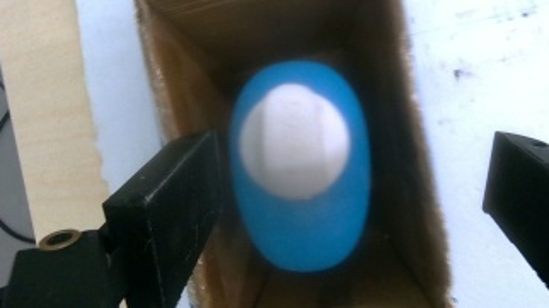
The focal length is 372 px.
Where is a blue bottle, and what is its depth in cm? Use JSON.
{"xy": [300, 165], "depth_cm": 10.5}
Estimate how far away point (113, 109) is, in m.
0.31
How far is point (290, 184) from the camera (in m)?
0.11
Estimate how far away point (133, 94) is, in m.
0.31
